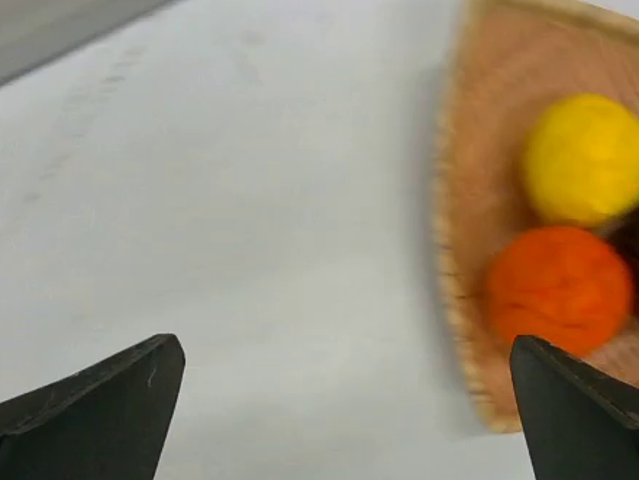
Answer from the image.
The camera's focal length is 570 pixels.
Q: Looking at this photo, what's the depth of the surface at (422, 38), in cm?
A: 35.1 centimeters
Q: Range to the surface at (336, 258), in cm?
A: 34.9 centimeters
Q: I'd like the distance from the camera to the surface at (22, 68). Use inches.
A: 16.5 inches
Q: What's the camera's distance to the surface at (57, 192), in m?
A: 0.403 meters
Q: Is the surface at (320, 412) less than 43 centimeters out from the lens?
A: yes
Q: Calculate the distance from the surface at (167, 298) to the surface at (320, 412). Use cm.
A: 12.5 centimeters
